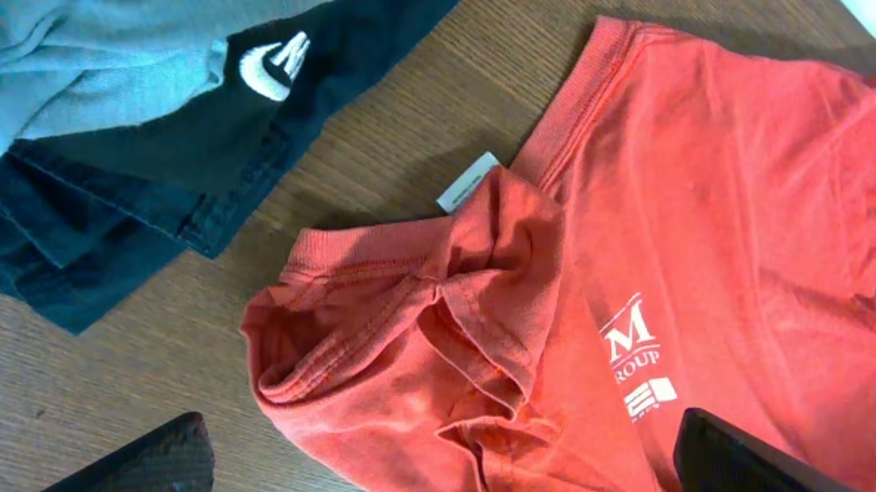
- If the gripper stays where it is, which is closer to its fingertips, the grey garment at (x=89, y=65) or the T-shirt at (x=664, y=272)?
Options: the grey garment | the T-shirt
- the grey garment
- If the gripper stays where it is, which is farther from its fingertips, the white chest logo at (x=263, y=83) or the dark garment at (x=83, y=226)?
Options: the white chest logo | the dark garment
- the dark garment
